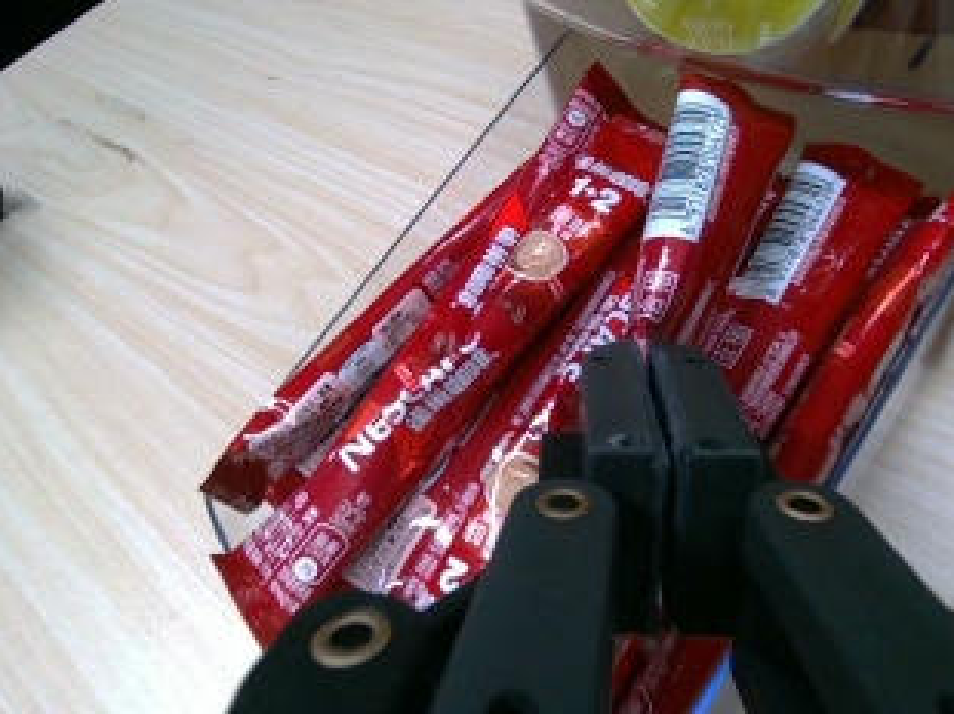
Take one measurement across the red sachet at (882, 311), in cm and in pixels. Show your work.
True size ≈ 1.0 cm
Endpoints: (862, 299), (910, 327)
Apparent size = √((910 − 862)² + (327 − 299)²) = 56 px
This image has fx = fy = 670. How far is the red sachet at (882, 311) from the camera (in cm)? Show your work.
Distance from the camera = focal length × true size ÷ apparent size = 670 × 1.0 ÷ 56 = 12.0 cm
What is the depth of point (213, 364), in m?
0.26
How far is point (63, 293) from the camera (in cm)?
31.0
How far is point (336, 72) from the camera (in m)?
0.36
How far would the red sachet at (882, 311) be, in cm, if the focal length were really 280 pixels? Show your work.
Distance from the camera = focal length × true size ÷ apparent size = 280 × 1.0 ÷ 56 = 5.0 cm
